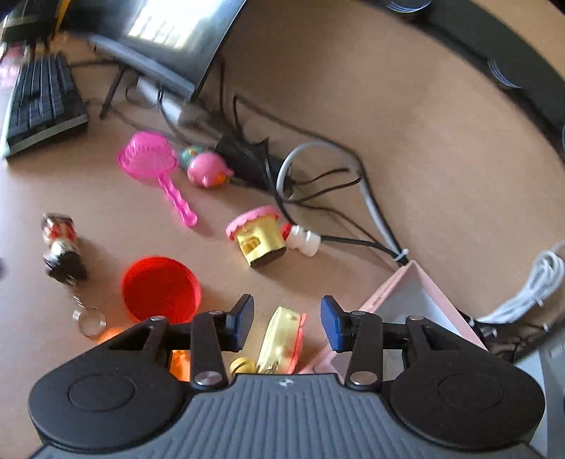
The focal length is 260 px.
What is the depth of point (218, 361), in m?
0.06
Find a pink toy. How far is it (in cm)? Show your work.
Location: (207, 171)
Opposite edges: (193, 183), (222, 158)
Size in pixels = √((222 - 193)² + (183 - 158)²) = 38 px
Physical size ≈ 4.6 cm
Depth = focal length × physical size / size in pixels = 260 × 4.6 / 38 = 31.5 cm
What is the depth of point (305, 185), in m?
0.39
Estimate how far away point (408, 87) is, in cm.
26.3
